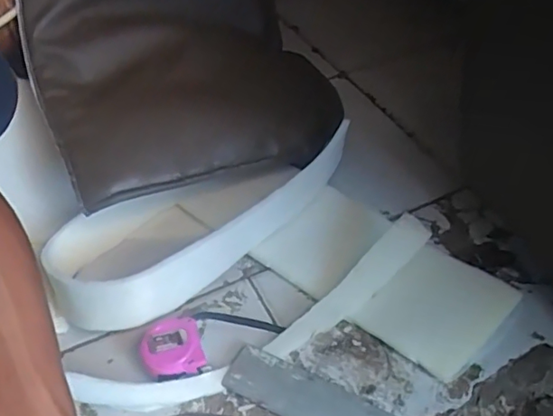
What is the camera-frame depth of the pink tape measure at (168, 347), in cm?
53.8
